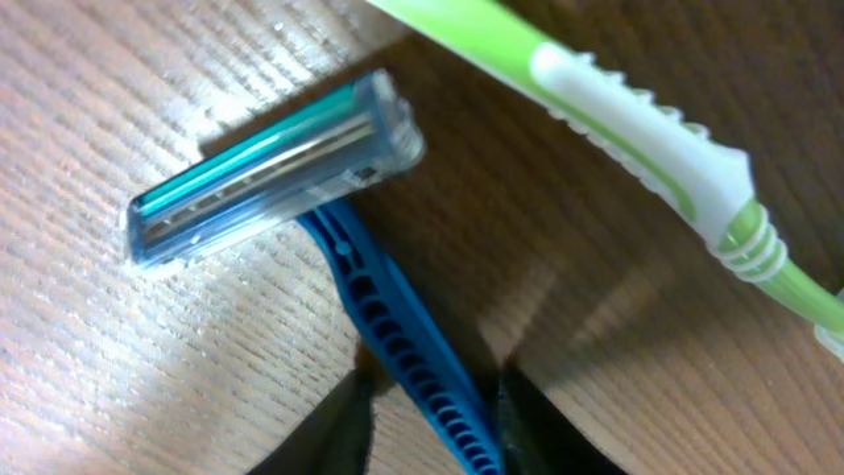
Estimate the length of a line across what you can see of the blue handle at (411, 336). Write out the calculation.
Actual span ≈ 1.2 cm
Edge pixels: (379, 358), (433, 322)
Span in pixels = √((433 - 379)² + (358 - 322)²) = 65 px
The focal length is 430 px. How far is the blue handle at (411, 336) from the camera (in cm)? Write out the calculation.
Distance from the camera = focal length × actual span / span in pixels = 430 × 1.2 / 65 = 7.9 cm
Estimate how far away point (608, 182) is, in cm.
7.0
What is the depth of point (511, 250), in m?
0.08
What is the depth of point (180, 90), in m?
0.06
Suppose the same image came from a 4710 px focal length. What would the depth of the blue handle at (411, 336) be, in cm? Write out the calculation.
Distance from the camera = focal length × actual span / span in pixels = 4710 × 1.2 / 65 = 87.0 cm
